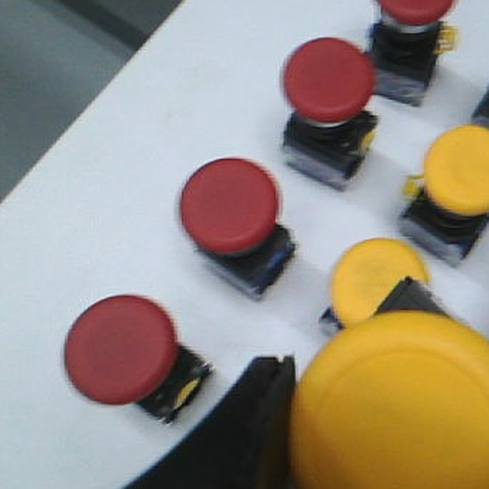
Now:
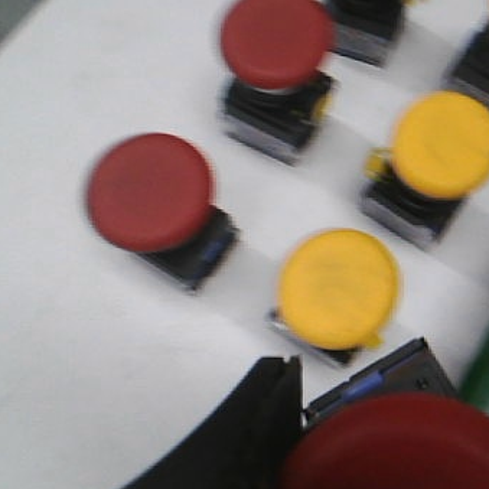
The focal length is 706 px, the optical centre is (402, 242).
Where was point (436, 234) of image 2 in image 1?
[465, 253]
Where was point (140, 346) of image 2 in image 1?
[211, 341]
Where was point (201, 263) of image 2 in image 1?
[266, 271]
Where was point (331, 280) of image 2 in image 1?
[372, 279]
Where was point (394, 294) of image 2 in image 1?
hidden
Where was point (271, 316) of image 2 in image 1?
[322, 318]
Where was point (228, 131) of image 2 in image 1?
[288, 162]
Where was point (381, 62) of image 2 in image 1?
[417, 103]
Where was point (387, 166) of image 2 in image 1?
[420, 189]
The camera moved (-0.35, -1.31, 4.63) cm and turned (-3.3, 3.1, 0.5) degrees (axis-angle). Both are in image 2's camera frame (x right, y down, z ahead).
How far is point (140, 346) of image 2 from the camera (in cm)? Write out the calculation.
Same point in image 1: (211, 341)
Lens distortion: small
With the camera's turn undone = (211, 341) rotated by (3.3, -3.1, -0.5) degrees = (171, 303)
Parallax in y = 303 - 346 = -43 px
Pixels from centre = 303 - 242 = 61 px
Depth = (focal length * move down - pixels from centre * move ahead) / parallax = (706 * (-1.31) - 61 * 4.63) / (-43) = (-924.86 - 282.43) / (-43) = -1207.29 / (-43) = 28.1 cm
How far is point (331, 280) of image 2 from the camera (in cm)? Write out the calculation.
Same point in image 1: (372, 279)
Lens distortion: small
With the camera's turn undone = (372, 279) rotated by (3.3, -3.1, -0.5) degrees = (334, 239)
Parallax in y = 239 - 280 = -41 px
Pixels from centre = 239 - 242 = -3 px
Depth = (focal length * move down - pixels from centre * move ahead) / parallax = (706 * (-1.31) - (-3) * 4.63) / (-41) = (-924.86 - (-13.89)) / (-41) = -910.97 / (-41) = 22.2 cm
